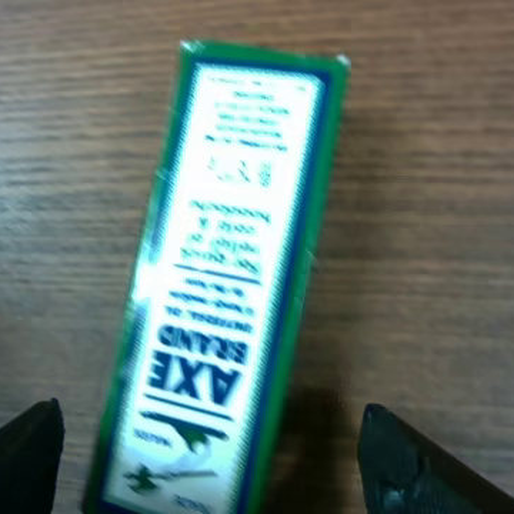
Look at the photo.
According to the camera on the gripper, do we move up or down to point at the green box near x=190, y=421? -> up
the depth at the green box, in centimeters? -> 8.1 centimetres
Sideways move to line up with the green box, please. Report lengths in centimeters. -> 0.3 centimetres left
